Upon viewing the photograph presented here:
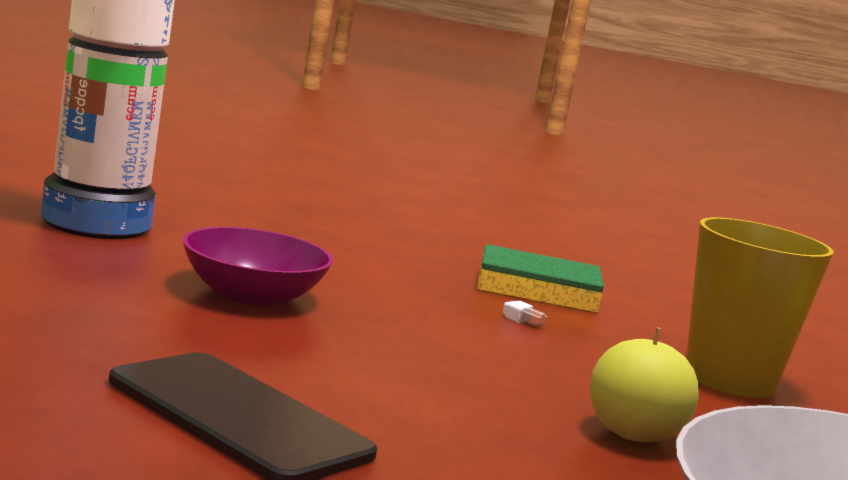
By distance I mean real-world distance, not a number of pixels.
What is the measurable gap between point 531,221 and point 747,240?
398 mm

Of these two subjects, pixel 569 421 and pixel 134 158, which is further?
pixel 134 158

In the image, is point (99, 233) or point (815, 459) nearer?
point (815, 459)

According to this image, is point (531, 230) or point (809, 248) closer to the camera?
point (809, 248)

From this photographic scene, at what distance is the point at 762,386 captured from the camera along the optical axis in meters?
0.87

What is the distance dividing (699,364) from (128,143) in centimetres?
44.8

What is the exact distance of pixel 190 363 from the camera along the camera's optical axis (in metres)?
0.72

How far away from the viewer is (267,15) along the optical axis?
298.6 centimetres

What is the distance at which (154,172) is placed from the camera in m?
1.21

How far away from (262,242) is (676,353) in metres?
0.34

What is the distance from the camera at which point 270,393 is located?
2.306ft

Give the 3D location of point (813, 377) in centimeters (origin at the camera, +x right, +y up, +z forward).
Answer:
(29.1, -10.3, 94.7)

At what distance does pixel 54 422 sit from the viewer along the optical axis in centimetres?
63.7

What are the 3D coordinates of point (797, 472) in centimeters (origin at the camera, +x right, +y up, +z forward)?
(21.0, -13.1, 71.4)

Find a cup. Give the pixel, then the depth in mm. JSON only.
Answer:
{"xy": [750, 302], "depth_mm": 850}

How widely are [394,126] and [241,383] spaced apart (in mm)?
1052

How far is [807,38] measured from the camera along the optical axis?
3918mm

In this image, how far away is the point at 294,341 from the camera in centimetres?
81.8

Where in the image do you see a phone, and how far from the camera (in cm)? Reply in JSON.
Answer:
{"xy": [243, 417], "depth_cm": 66.4}
